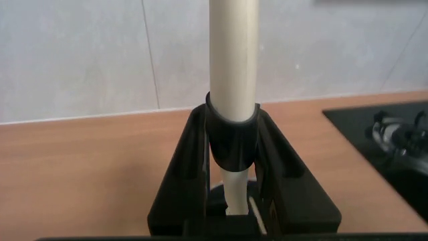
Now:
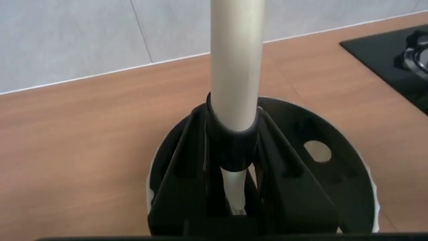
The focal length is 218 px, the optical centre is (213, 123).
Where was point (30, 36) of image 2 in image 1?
[53, 75]
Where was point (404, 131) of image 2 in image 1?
[373, 198]
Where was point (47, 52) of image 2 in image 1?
[65, 90]
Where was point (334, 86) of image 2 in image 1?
[316, 149]
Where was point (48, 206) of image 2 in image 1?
out of view
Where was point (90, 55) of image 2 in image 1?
[103, 96]
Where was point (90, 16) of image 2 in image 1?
[111, 65]
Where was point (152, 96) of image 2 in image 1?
[156, 141]
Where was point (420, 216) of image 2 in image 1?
out of view
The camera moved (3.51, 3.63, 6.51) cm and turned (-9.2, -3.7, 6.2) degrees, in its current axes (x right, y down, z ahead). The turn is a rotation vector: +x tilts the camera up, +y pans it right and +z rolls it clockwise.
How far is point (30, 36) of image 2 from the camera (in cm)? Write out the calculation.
Same point in image 1: (53, 75)
Lens distortion: small
Corrected for the turn = (53, 75) rotated by (9.2, 3.7, -6.2) degrees = (62, 57)
Disparity in x = 62 - 30 = 32 px
Pixels from centre = 62 - 213 = -151 px
Depth = (focal length * move right - pixels from centre * move ahead) / disparity = (218 * 3.51 - (-151) * 6.51) / 32 = (765.18 - (-983.01)) / 32 = 1748.19 / 32 = 54.6 cm
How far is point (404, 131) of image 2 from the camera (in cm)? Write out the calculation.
Same point in image 1: (373, 198)
Lens distortion: too large to triangulate
Depth: about 43.0 cm
